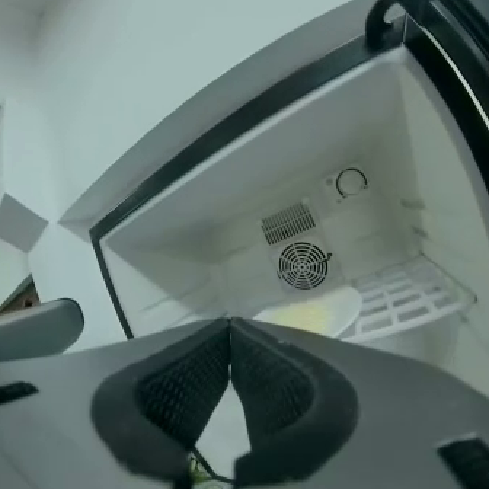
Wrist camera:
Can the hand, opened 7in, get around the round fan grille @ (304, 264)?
yes
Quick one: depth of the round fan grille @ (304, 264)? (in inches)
around 13.4in
